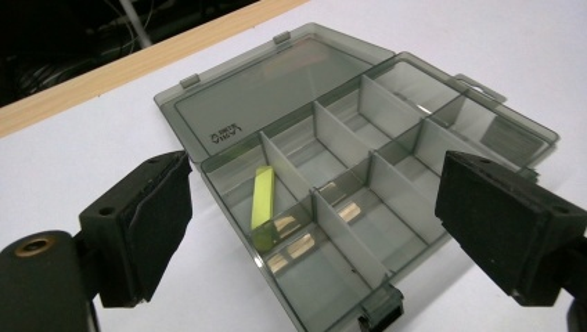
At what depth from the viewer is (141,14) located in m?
1.510

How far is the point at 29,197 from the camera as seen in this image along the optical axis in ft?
0.810

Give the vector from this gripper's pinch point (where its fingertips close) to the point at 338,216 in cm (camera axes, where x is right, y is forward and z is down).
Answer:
(1.5, 5.6, 2.6)

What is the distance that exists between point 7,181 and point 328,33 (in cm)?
33.2

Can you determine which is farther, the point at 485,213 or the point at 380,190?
the point at 380,190

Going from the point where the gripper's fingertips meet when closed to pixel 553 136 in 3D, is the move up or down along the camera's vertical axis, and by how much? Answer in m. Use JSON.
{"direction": "up", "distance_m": 0.021}

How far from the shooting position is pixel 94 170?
25.9 cm

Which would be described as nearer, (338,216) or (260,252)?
(338,216)

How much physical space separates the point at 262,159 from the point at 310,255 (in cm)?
8.3

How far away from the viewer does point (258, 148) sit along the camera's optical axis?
0.224m

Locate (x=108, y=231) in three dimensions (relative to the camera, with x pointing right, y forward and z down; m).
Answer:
(-0.040, 0.064, 0.014)

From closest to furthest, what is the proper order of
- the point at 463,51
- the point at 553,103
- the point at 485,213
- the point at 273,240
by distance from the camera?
the point at 485,213 < the point at 273,240 < the point at 553,103 < the point at 463,51

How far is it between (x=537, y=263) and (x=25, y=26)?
1758 mm

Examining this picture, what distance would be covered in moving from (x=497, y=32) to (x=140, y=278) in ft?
1.307

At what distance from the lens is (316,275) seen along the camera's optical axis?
0.189m

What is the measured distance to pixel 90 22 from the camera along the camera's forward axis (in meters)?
1.473

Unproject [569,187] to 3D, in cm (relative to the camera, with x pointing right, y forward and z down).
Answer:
(19.4, 20.9, 1.5)

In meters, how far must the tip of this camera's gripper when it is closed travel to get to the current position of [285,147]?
0.139

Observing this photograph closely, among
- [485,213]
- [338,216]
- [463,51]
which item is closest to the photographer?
[485,213]

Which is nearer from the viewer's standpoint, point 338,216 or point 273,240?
point 338,216

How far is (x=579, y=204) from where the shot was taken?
7.93 inches

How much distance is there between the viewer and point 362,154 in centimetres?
20.6

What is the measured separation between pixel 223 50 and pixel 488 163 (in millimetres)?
326

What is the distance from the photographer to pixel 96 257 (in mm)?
65

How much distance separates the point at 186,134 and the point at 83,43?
149.9 centimetres

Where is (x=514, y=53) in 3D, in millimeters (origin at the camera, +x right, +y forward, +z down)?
(222, 300, -114)

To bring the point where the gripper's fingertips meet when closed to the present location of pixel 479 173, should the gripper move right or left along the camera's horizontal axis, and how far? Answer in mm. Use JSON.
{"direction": "right", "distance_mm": 42}
